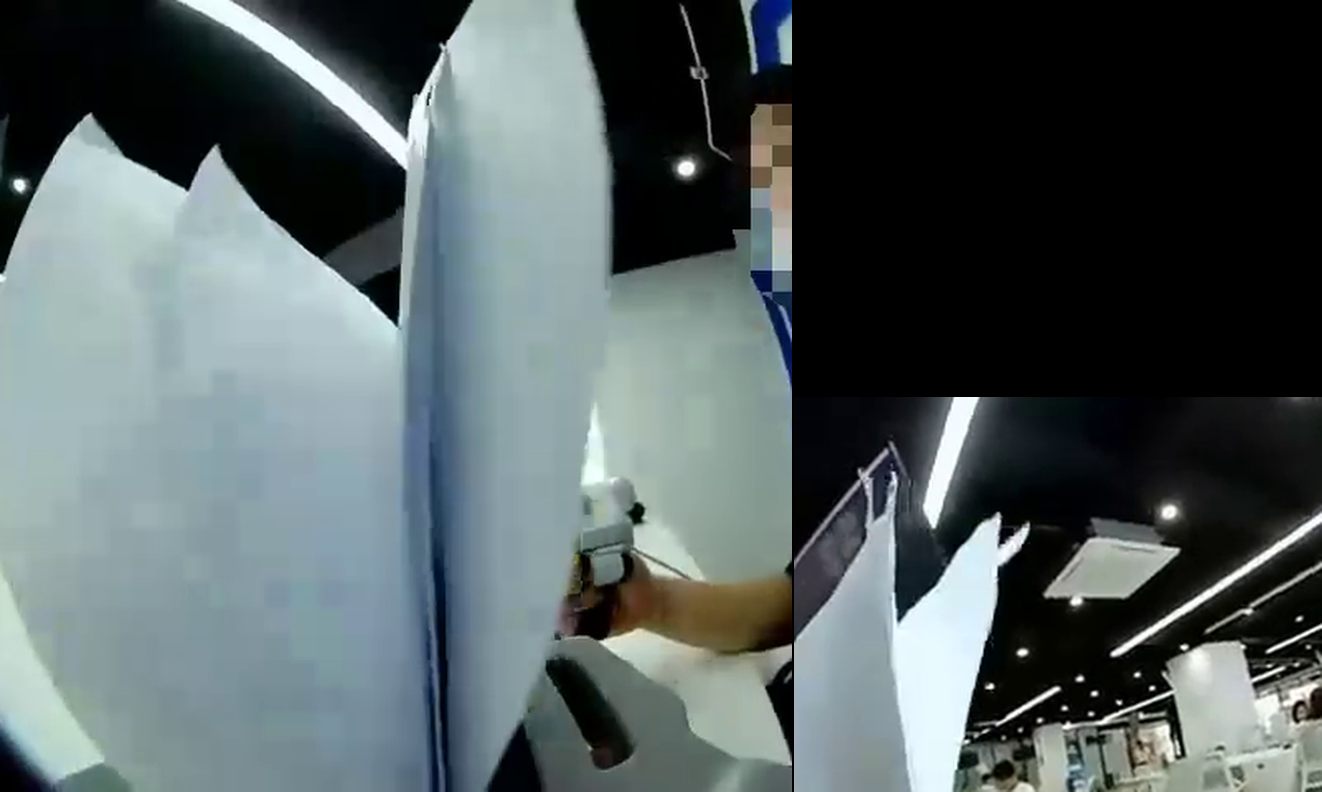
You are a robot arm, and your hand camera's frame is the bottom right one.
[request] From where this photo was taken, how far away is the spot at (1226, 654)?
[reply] Looks like 598.2 cm.
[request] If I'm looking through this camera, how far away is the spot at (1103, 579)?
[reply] It's 375.5 cm away.
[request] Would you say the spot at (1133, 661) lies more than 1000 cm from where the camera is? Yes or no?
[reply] No
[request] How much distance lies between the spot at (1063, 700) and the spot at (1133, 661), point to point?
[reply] It's about 106.1 cm.
